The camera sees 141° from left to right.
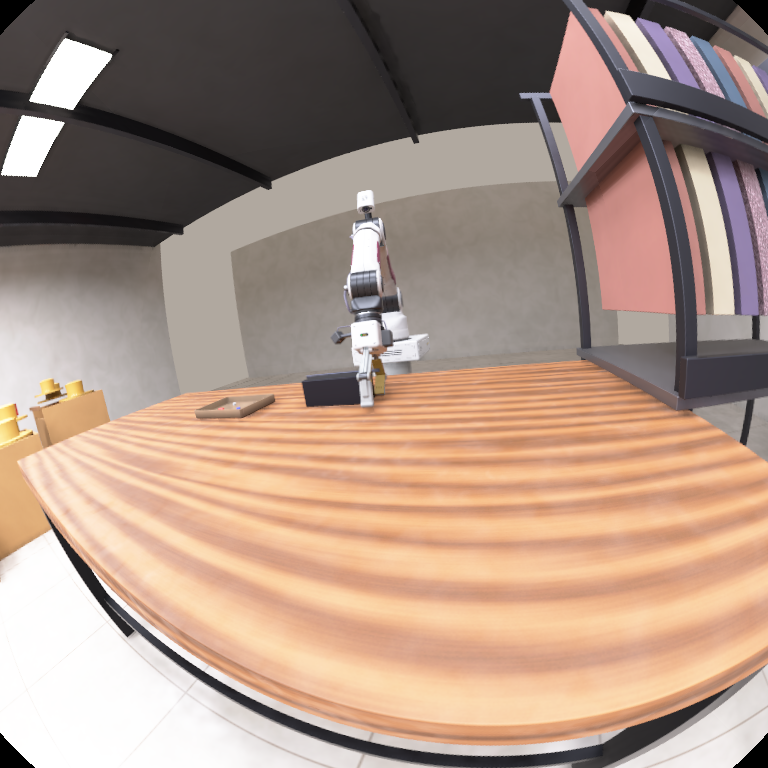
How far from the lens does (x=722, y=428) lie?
1381mm

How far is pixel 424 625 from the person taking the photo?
152mm

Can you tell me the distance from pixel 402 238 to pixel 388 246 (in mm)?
350

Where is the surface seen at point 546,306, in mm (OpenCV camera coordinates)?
(3303, -1575, 5640)

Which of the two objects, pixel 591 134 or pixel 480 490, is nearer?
pixel 480 490

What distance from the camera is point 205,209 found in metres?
3.91

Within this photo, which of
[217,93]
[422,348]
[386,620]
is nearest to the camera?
[386,620]

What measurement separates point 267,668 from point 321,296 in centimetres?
732.0

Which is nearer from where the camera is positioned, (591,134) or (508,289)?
(591,134)

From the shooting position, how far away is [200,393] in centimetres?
123.8

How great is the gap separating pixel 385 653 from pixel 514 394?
553mm

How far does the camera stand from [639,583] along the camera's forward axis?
0.13 m

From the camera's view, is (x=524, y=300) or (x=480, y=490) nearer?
(x=480, y=490)

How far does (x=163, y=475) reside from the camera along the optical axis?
0.41 metres

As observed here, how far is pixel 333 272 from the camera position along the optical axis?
6.75 m

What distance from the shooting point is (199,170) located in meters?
2.77

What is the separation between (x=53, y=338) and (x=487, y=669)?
18.896ft

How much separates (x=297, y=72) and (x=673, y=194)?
2.95 m

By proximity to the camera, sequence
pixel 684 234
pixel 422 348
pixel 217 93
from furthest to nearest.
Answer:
pixel 217 93 > pixel 422 348 > pixel 684 234

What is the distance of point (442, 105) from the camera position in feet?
7.77

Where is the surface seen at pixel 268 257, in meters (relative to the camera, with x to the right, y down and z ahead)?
(-2.926, -3.205, 7.116)

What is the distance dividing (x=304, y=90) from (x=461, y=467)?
3.29m

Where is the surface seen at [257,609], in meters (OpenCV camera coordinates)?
(-0.091, 0.162, 0.171)
